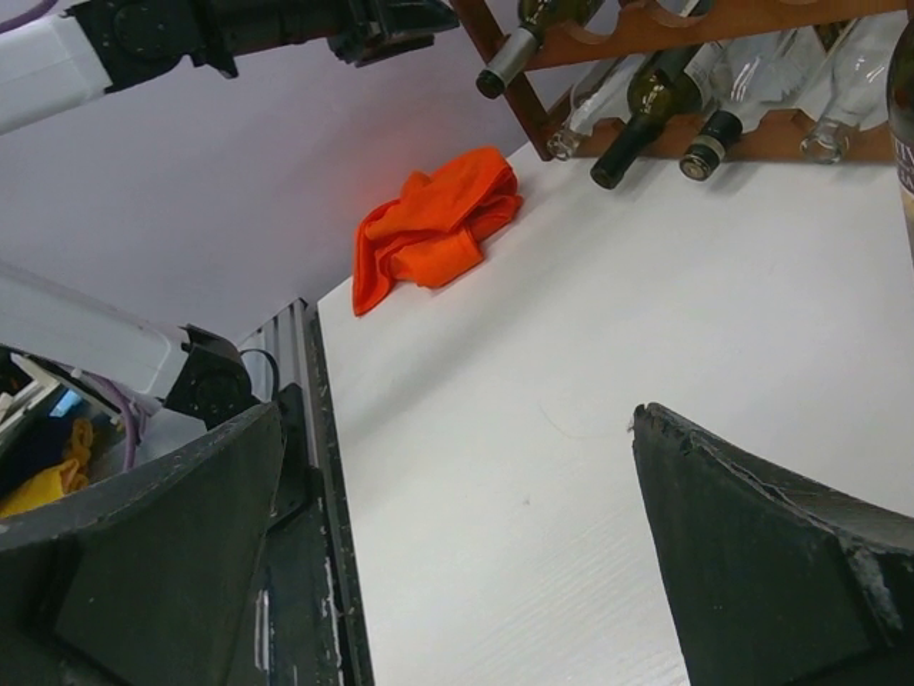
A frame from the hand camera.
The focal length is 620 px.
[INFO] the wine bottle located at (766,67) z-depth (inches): 19.5
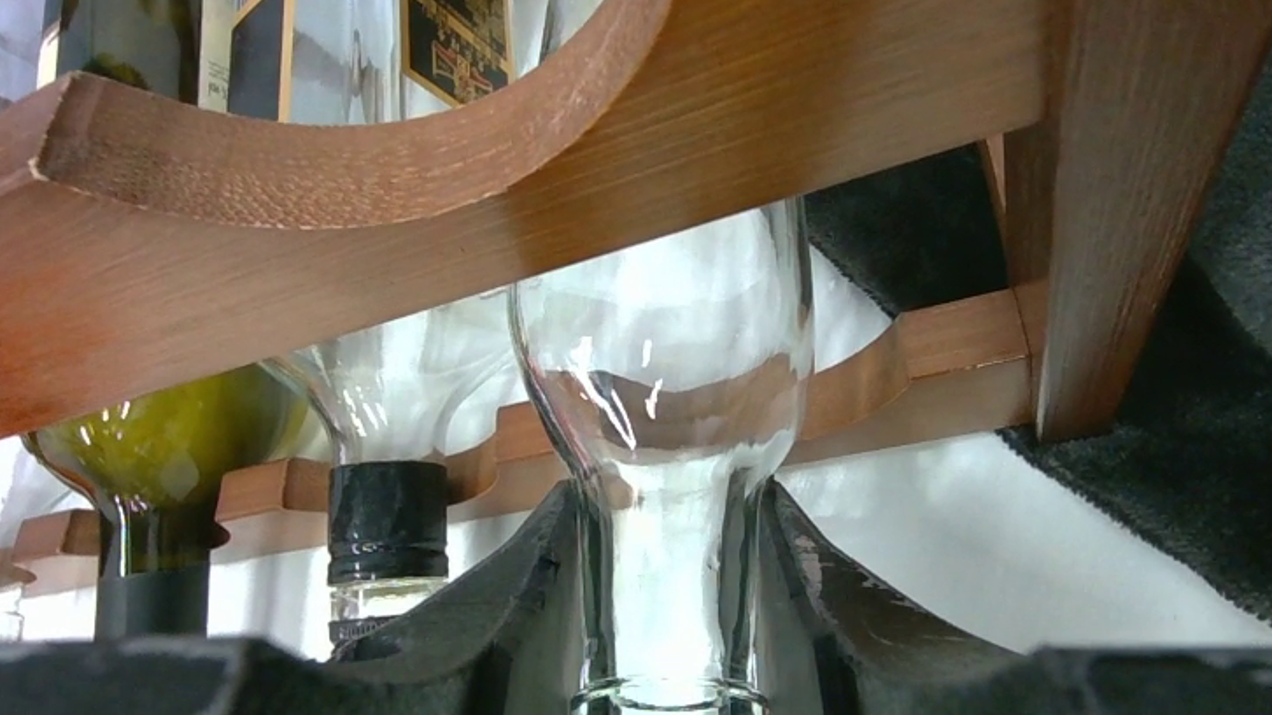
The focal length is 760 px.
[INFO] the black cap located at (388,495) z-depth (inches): 7.3
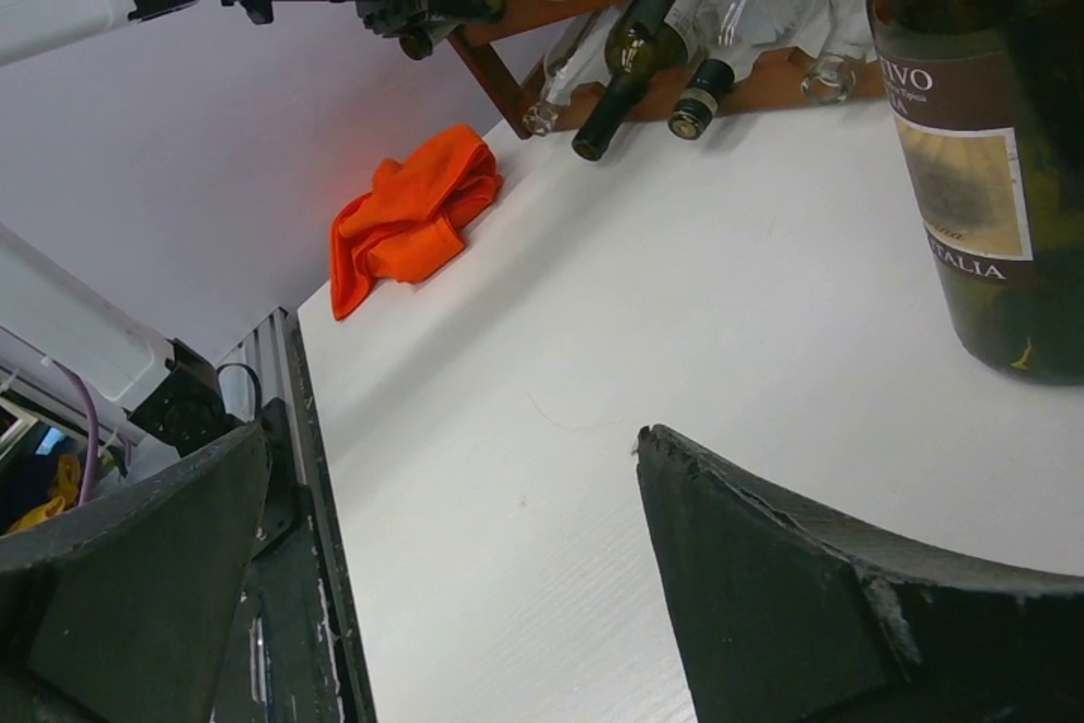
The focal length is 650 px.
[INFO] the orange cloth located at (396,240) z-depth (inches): 26.8
